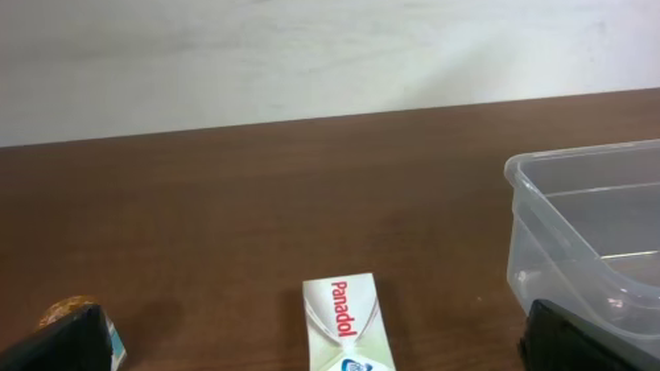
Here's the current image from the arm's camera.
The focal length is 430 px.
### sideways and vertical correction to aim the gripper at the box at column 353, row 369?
1.9 cm to the right, 13.1 cm down

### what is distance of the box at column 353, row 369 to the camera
23.9 cm

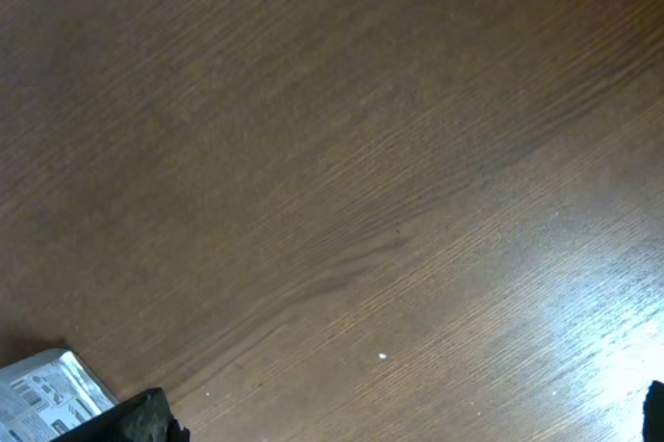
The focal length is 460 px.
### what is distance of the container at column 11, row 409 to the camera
25.4 cm

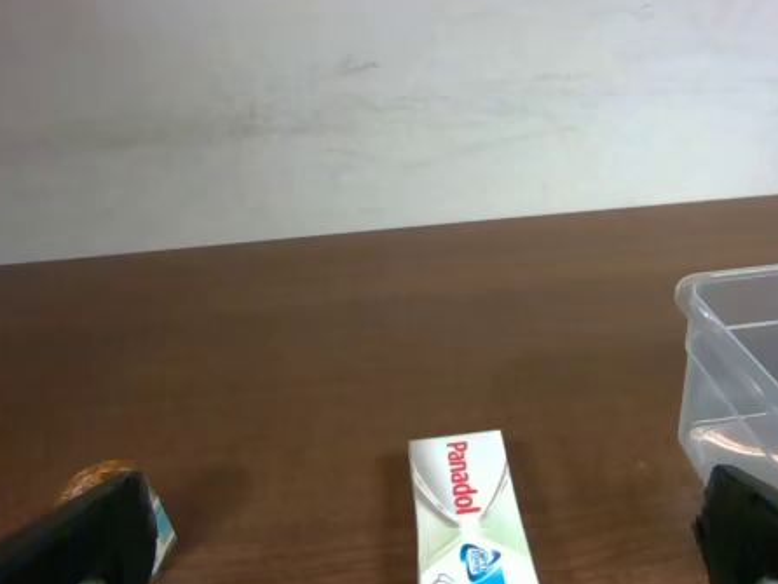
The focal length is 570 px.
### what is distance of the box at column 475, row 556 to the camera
23.9 cm

